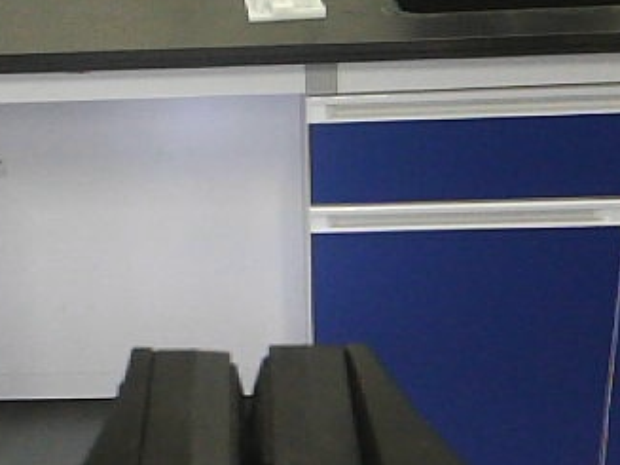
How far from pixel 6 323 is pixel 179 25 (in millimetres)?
713

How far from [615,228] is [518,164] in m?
0.148

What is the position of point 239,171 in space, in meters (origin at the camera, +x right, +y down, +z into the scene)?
(-0.113, -0.098, 1.508)

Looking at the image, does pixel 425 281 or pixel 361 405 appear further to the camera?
pixel 425 281

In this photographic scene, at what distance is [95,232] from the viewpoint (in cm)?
155.2

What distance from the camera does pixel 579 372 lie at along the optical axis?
1266 millimetres

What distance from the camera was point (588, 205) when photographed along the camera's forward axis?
1178mm

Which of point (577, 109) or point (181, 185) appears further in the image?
point (181, 185)

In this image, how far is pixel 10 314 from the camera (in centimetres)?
161.4

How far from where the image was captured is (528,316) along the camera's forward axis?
1234 mm

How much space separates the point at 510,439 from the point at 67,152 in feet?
2.605

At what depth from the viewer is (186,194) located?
1.524 metres

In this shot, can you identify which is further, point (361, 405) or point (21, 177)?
point (21, 177)

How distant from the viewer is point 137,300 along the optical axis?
5.262 ft

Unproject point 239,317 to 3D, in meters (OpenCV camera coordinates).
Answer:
(-0.121, 0.146, 1.617)

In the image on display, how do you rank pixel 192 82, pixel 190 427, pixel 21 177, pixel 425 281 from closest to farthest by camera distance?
pixel 190 427 < pixel 192 82 < pixel 425 281 < pixel 21 177

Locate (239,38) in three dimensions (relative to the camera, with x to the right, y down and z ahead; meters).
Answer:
(-0.083, -0.229, 1.094)

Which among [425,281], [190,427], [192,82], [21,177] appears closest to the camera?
[190,427]

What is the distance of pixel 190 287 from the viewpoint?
1594 millimetres

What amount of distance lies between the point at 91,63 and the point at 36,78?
7.0 centimetres

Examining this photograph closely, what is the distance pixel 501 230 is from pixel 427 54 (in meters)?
0.251

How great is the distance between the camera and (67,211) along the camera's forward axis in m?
1.536

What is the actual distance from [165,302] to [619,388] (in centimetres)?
72.8
